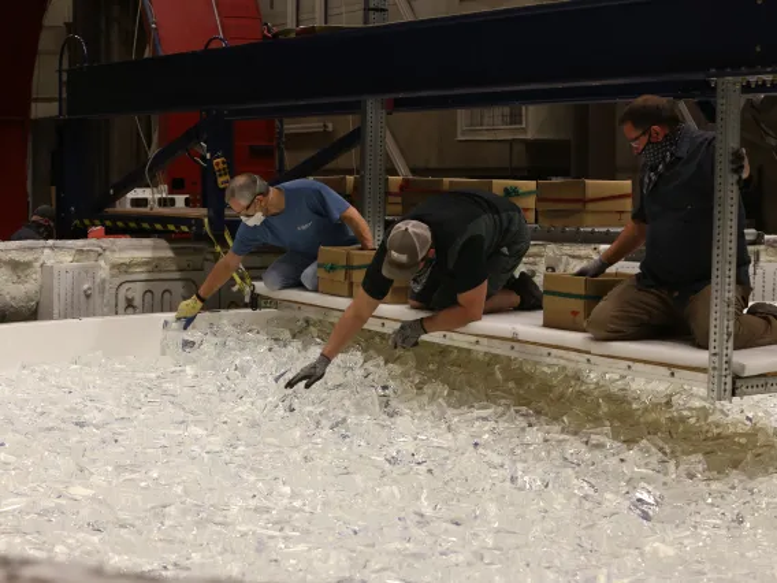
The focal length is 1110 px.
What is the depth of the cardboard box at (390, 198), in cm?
812.5
